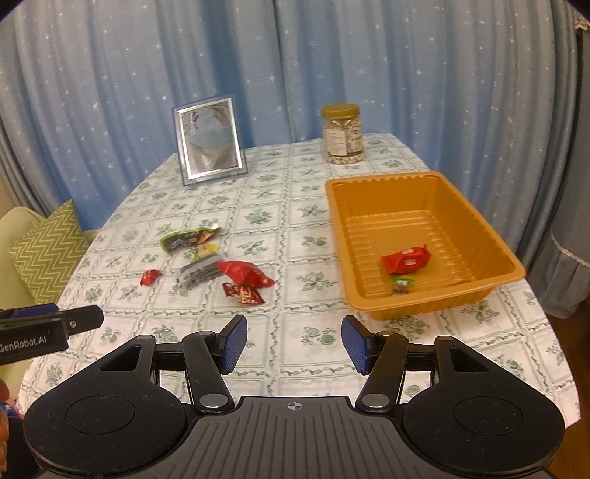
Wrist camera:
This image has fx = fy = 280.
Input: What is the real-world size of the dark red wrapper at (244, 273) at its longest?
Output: Estimated 68 mm.
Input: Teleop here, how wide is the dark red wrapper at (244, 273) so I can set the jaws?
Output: About 30 mm across.
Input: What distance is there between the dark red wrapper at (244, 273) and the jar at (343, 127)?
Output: Approximately 444 mm.
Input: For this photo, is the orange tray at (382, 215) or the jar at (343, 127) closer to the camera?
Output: The orange tray is closer to the camera.
